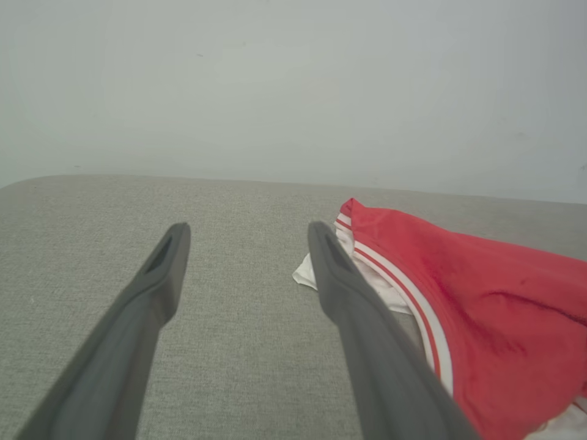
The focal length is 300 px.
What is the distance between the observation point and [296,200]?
414mm

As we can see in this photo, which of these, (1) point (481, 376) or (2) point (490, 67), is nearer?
(1) point (481, 376)

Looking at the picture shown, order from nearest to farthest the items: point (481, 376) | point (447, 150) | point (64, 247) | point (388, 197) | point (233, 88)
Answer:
point (481, 376)
point (64, 247)
point (388, 197)
point (233, 88)
point (447, 150)

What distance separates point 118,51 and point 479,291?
2.000 feet

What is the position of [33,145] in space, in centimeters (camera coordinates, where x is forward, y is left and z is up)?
(54.0, 53.3, 15.4)

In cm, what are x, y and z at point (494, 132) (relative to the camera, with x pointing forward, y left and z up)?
(63.5, -40.4, 17.8)

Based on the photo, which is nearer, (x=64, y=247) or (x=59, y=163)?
(x=64, y=247)

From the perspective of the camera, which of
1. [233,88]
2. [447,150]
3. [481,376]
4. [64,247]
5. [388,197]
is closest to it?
[481,376]

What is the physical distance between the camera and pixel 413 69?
1.812ft

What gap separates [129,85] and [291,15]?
12.28 inches

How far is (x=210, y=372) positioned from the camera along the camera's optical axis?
199mm

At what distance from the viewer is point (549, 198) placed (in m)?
0.740

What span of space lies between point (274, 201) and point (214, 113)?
0.862 feet

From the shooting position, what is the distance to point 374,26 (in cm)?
50.8

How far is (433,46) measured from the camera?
536 millimetres

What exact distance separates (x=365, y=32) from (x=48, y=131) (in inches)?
24.68

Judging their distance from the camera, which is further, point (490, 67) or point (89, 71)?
point (490, 67)

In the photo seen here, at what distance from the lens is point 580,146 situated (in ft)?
2.203

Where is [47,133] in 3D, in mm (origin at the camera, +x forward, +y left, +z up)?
(531, 493, 174)

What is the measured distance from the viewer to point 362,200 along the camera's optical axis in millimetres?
437

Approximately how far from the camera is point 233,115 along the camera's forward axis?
1.823 feet

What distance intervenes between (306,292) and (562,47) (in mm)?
680

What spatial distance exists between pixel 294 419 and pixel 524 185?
0.764 metres
